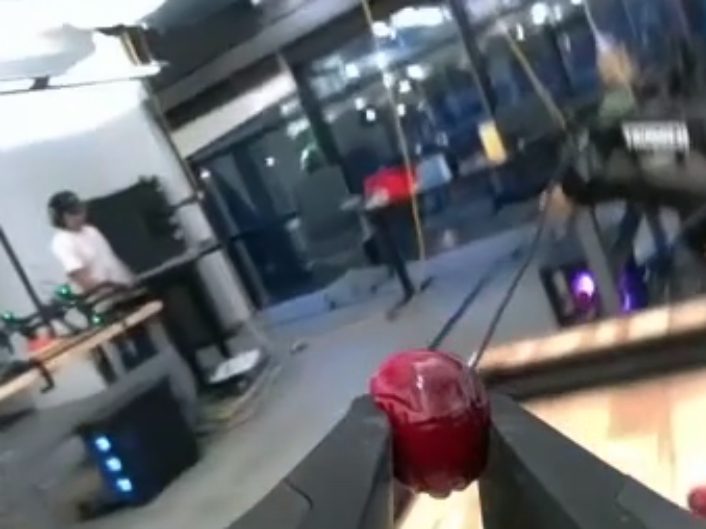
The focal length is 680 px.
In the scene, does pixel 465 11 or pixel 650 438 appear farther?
pixel 465 11

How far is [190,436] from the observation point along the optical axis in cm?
345.7

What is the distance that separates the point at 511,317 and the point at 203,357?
2077 mm

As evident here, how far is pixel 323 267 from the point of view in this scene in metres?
4.97

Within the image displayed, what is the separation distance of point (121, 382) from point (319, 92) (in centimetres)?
244.5

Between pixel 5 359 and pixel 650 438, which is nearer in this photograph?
pixel 650 438

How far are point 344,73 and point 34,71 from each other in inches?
86.20

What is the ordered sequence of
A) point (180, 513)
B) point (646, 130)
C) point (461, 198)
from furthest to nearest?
point (461, 198)
point (180, 513)
point (646, 130)

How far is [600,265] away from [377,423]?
83.68 inches

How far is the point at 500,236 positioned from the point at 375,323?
3.347 feet

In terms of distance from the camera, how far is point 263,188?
5163 millimetres

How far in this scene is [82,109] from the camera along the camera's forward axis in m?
5.23

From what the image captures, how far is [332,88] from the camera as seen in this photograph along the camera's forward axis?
4.80 meters

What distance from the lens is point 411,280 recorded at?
15.327ft

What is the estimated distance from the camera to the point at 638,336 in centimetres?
75.6

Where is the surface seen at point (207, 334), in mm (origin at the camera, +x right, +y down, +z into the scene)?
(-956, 463, 4438)

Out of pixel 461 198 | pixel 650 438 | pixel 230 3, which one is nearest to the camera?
pixel 650 438

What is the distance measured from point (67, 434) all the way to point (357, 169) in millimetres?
2601

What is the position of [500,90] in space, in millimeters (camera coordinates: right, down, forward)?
(938, -1095, 4321)

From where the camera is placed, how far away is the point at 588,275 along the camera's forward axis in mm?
2461

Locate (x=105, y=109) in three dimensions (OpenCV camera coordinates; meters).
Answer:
(-1.925, -1.198, 5.362)

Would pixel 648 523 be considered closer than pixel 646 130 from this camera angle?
Yes

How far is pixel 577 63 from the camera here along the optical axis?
4.05m
